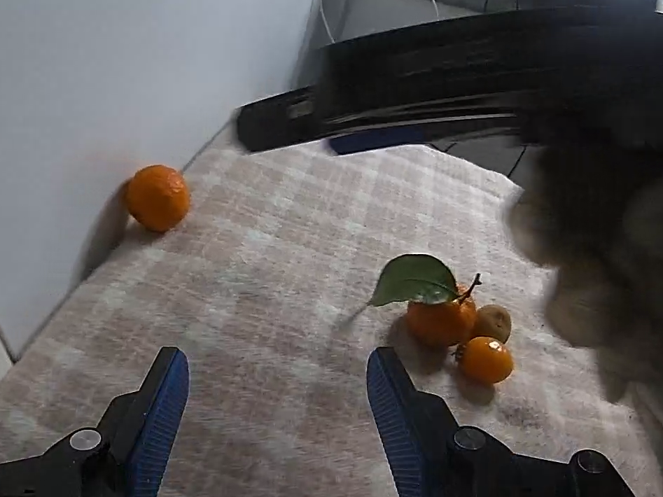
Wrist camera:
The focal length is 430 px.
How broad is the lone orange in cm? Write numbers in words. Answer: four centimetres
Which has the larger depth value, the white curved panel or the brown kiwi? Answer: the brown kiwi
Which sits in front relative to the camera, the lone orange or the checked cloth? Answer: the checked cloth
